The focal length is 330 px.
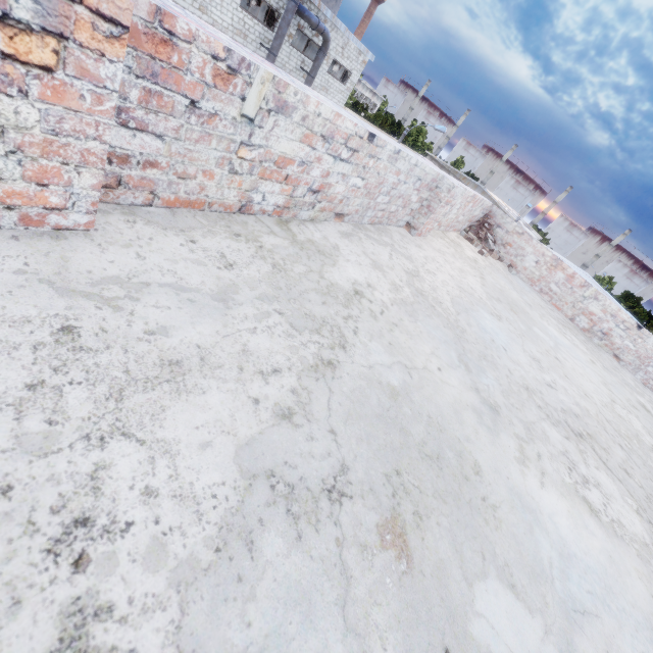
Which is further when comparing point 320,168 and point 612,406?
point 612,406

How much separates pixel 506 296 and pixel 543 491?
401 cm

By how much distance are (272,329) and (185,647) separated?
1.10 m

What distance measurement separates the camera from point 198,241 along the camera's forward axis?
5.64 feet

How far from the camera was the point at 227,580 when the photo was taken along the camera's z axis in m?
0.82

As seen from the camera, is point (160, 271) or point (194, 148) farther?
point (194, 148)

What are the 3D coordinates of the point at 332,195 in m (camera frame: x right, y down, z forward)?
(0.05, -1.10, 2.74)

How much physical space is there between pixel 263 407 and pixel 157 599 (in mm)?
604

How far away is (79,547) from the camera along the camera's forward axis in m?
0.72

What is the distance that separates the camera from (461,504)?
1.46 meters

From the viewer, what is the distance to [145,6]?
1104mm

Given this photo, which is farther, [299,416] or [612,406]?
[612,406]

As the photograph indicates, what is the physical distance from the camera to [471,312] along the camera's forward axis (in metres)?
3.58

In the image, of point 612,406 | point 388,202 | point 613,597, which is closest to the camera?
point 613,597

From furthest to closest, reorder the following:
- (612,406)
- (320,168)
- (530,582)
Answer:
1. (612,406)
2. (320,168)
3. (530,582)

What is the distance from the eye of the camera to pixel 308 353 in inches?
62.6

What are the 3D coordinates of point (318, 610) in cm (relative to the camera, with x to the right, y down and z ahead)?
(-2, 77, 88)

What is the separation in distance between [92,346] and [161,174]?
984 mm

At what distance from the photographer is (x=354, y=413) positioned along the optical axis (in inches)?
58.3

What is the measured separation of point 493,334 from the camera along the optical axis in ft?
11.4

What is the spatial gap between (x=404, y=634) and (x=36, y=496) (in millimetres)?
1052

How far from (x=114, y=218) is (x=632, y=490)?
4072 mm

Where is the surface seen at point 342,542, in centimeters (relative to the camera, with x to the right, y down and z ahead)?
(5, 69, 105)
